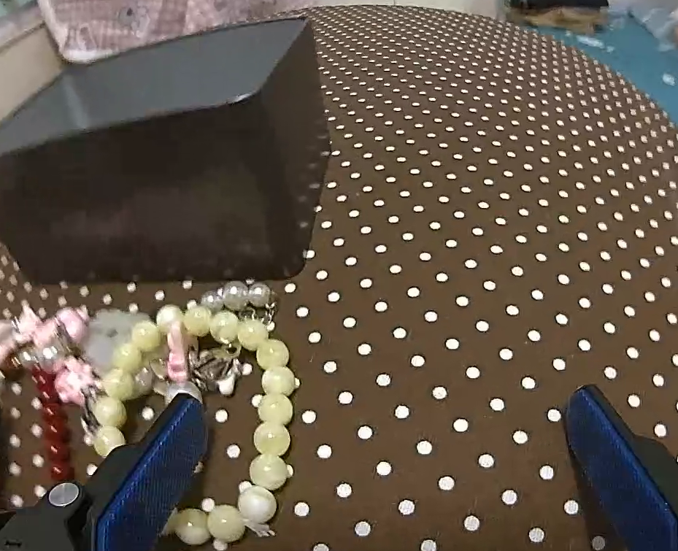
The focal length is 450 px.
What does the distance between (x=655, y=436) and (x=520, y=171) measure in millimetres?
130

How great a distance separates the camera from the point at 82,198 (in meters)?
0.141

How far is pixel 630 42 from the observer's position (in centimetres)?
111.2

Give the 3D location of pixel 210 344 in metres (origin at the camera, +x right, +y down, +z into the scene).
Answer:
(-0.042, 0.022, 0.140)

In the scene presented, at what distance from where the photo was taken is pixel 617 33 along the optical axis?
1.170m

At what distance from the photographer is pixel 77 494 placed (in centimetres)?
6.6

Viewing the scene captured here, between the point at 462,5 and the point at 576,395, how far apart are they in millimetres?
1759

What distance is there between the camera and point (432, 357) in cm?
12.9

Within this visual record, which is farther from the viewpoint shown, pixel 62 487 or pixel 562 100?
pixel 562 100

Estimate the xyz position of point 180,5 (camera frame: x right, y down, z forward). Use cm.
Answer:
(-36.1, -58.7, 81.9)

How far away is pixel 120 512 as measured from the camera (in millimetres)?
67

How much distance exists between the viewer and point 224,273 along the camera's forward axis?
162 mm

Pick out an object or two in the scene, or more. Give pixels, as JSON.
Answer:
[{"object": "pale yellow bead bracelet", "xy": [274, 418]}]

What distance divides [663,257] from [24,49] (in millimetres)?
1238

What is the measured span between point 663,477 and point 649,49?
1.587 metres

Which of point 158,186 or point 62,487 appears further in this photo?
point 158,186

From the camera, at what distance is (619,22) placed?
1.265 metres

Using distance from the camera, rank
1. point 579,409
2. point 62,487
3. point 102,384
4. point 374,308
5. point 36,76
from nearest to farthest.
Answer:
point 62,487 → point 579,409 → point 102,384 → point 374,308 → point 36,76
